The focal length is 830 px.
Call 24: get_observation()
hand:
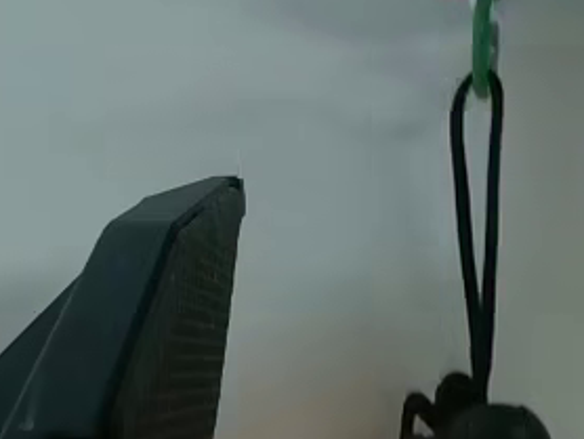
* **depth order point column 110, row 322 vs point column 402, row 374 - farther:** point column 402, row 374
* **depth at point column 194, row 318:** 3.3 in
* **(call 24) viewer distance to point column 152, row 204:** 3.8 in
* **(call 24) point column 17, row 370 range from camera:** 2.7 in
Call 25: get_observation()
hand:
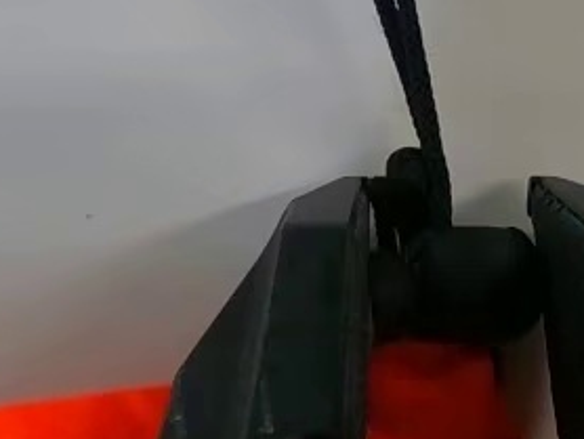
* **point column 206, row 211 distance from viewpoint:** 4.3 in
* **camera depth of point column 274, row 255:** 3.0 in
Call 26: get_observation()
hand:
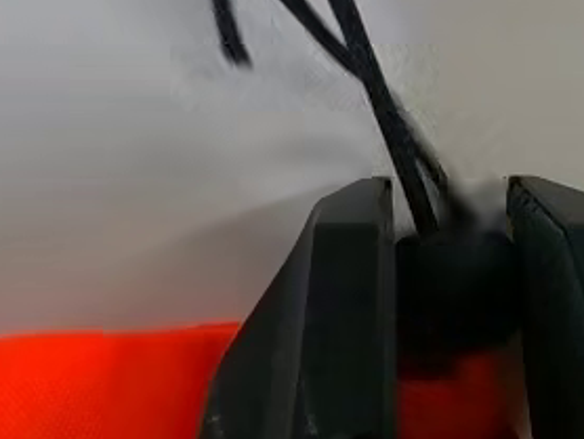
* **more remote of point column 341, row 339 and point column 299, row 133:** point column 299, row 133
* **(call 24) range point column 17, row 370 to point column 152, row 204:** 1.2 in
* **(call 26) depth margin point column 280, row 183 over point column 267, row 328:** 1.3 in
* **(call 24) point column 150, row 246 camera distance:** 3.1 in
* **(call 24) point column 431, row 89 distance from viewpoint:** 6.9 in
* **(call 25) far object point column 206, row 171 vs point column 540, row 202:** point column 206, row 171
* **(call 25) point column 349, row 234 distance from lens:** 3.1 in
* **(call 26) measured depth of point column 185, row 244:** 4.1 in
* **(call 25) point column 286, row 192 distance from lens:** 4.3 in
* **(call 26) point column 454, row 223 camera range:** 3.9 in
